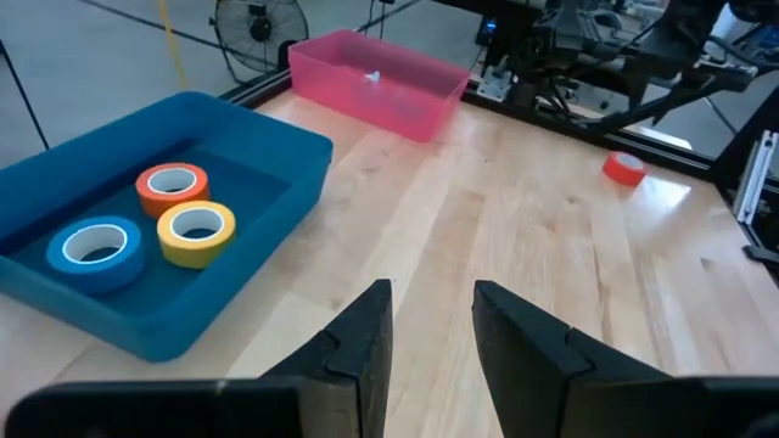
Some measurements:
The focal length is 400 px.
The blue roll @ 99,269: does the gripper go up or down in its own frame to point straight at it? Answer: down
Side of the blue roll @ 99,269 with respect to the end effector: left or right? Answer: left
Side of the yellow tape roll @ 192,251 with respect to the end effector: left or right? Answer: left
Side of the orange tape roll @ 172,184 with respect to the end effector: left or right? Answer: left
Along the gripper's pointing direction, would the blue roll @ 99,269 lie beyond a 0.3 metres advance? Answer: no
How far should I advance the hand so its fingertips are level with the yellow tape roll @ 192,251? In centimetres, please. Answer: 19.4
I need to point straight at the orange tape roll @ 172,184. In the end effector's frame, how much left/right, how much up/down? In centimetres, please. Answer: left: 22.7 and down: 4.0
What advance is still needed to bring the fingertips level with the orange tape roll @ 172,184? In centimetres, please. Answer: 27.5
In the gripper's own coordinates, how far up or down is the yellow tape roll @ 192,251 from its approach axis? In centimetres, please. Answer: down: 7.5
